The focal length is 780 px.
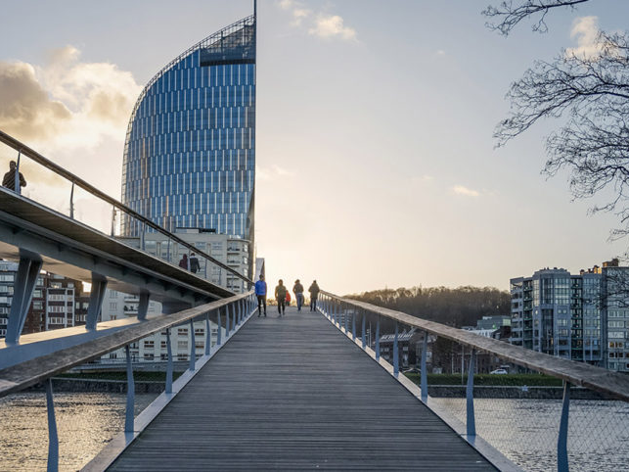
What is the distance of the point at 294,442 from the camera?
6.57 metres

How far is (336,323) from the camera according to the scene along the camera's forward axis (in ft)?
75.8

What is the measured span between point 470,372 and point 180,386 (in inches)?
154

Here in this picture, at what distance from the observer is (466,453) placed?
6.25 metres

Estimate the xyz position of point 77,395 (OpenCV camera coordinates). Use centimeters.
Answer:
(-2249, 1511, 7322)

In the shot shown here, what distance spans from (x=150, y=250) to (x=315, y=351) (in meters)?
9.37

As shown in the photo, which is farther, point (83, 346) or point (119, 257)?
point (119, 257)

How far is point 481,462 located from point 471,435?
87 cm

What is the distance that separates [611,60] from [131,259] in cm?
1626

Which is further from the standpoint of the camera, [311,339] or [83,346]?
[311,339]

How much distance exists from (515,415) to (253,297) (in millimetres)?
40009

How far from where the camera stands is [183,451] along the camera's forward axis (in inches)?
240

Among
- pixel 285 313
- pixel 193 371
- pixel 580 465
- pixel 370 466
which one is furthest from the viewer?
pixel 580 465

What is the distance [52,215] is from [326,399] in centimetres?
972

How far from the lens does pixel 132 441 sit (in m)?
6.33

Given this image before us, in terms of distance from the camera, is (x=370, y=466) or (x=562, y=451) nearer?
(x=562, y=451)

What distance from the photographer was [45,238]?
63.5ft

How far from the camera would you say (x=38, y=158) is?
1465cm

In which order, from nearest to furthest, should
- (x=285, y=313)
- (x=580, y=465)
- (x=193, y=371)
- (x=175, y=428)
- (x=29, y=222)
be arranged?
(x=175, y=428) < (x=193, y=371) < (x=29, y=222) < (x=285, y=313) < (x=580, y=465)

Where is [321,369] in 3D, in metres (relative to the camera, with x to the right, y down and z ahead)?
(0.10, 2.02, 11.89)

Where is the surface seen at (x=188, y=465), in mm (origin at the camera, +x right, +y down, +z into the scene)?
(-916, 1663, 5637)

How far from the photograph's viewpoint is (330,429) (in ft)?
23.5

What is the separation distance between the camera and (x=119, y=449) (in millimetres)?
5887
